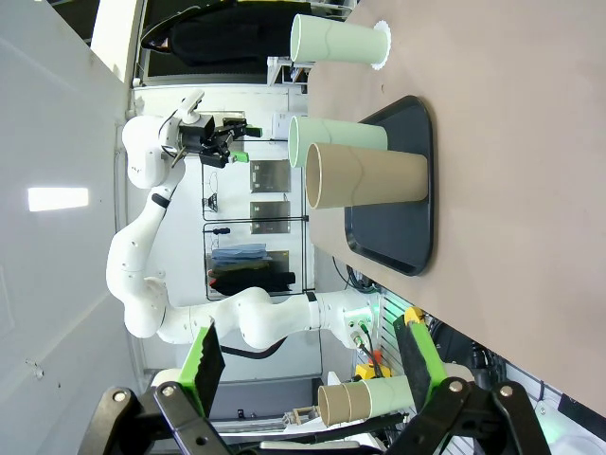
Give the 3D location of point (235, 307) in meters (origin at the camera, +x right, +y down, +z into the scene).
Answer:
(-0.198, 0.198, 0.962)

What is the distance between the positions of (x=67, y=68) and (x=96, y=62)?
2.316 ft

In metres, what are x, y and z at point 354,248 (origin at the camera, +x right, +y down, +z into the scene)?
(0.103, 0.022, 0.707)

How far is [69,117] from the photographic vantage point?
7.958 ft

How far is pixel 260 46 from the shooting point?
2228mm

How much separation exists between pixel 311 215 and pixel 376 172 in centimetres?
69.9

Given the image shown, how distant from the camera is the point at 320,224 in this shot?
1.029 metres

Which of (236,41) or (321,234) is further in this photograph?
(236,41)

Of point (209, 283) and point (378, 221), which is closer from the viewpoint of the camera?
point (378, 221)

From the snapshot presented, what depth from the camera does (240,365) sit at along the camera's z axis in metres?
4.893

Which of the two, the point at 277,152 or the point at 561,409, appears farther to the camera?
the point at 277,152

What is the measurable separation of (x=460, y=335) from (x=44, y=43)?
2.987 m

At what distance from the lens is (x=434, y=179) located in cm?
43.5

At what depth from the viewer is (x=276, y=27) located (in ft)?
6.813

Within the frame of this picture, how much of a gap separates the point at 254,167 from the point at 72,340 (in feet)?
10.162

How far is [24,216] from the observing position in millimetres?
1794

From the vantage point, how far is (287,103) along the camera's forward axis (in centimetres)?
461.8
